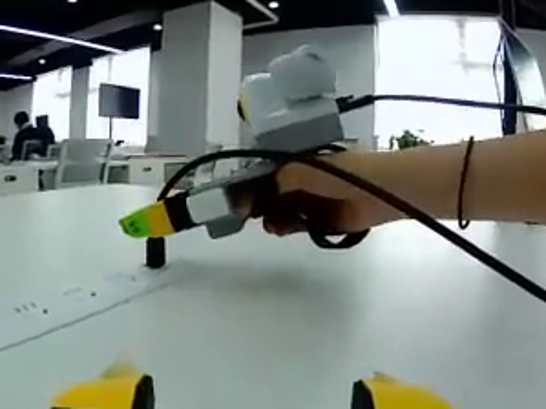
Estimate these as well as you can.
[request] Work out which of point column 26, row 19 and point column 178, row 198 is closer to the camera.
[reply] point column 178, row 198
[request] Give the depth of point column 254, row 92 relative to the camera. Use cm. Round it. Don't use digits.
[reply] twenty-seven centimetres
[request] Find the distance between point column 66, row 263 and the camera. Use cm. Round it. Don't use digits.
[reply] thirty-one centimetres
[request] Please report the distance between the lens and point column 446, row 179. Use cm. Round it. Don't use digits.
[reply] twenty-four centimetres
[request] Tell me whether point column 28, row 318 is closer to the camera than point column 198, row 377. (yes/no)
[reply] no
